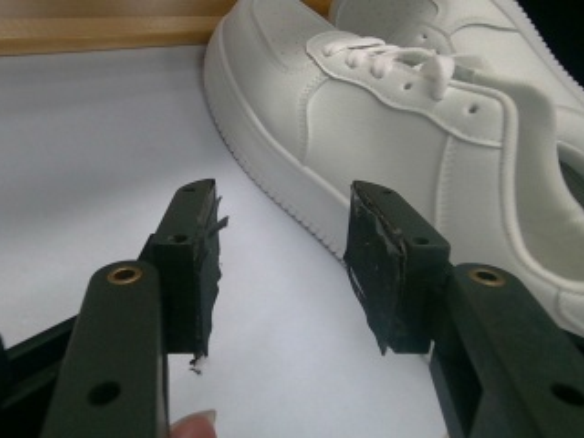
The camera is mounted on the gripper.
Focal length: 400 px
**Question:** What depth does the camera see the surface at (269, 208) at?
[1] 470mm
[2] 222mm
[3] 2094mm
[4] 992mm
**Answer:** [2]

**Question:** Give me the depth of the surface at (241, 265).
[1] 193mm
[2] 40mm
[3] 88mm
[4] 18mm
**Answer:** [1]

**Question:** Guess how far the surface at (250, 333) is from the lens.
[1] 97mm
[2] 30mm
[3] 54mm
[4] 175mm
**Answer:** [4]

